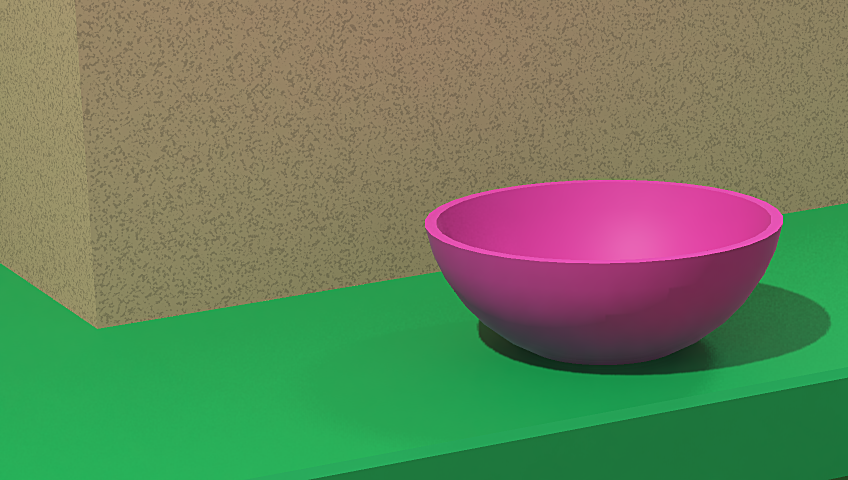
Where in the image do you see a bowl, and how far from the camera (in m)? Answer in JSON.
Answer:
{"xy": [604, 292], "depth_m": 0.512}

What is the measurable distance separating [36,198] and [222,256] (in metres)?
0.061

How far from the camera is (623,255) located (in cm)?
59.0

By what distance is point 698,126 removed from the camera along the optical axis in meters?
0.671

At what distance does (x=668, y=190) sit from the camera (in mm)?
589

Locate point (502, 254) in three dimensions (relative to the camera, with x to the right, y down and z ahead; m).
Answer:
(0.019, 0.004, 0.519)

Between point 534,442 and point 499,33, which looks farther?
point 499,33

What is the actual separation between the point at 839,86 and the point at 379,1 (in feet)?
0.565

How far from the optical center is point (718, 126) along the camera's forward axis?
26.55 inches

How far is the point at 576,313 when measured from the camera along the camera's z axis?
0.517 metres

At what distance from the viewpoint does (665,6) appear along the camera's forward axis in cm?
65.6

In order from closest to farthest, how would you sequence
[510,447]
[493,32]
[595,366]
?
[510,447] → [595,366] → [493,32]

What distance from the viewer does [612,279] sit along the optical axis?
1.672 feet

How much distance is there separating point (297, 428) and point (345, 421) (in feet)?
0.039

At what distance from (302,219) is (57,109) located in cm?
7.6

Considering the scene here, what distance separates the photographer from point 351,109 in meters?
0.611

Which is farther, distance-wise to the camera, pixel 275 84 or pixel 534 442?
pixel 275 84

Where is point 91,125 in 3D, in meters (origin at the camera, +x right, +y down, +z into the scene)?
(-0.089, -0.031, 0.574)
